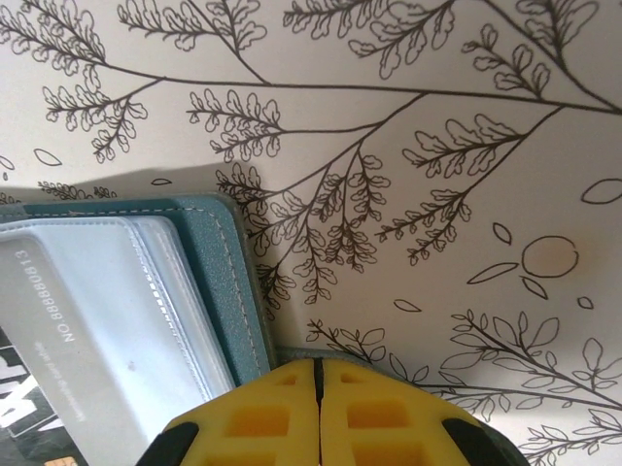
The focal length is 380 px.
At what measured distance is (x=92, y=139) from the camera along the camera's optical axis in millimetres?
81

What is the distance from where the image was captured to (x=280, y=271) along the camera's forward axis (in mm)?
84

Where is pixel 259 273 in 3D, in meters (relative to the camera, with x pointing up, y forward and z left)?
(-0.009, 0.085, 0.012)

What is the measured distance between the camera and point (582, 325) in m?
0.072

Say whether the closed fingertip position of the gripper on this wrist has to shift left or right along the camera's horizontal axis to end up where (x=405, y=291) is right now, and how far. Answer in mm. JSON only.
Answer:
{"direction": "right", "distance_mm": 18}

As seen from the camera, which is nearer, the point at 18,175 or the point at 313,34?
the point at 313,34

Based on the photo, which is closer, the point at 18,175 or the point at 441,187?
the point at 441,187

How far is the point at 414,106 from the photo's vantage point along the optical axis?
62 mm

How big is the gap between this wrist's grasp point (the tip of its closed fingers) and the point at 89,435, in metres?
0.081

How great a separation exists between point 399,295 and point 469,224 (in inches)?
0.81

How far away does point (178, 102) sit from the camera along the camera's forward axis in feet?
0.238

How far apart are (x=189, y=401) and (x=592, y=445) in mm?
96

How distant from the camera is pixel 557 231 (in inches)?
2.57

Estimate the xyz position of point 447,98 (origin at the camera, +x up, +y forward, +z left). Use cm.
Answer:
(2.2, 6.1, -2.1)

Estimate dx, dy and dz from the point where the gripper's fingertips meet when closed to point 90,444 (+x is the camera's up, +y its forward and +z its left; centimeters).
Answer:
(-3.2, 2.6, 7.2)

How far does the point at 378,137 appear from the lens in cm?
6.6

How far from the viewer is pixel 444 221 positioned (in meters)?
0.070

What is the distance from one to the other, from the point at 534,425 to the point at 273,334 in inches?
2.47

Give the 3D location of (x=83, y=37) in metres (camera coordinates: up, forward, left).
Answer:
(0.037, 0.072, 0.044)

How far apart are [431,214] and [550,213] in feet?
0.064

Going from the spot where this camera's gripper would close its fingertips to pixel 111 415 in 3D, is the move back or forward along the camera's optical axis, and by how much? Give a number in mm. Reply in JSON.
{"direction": "forward", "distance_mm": 19}

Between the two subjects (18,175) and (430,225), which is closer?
(430,225)

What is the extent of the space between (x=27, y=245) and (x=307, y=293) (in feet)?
0.223

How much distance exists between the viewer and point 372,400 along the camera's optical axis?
0.233ft

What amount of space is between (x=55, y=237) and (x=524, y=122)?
9.9 cm
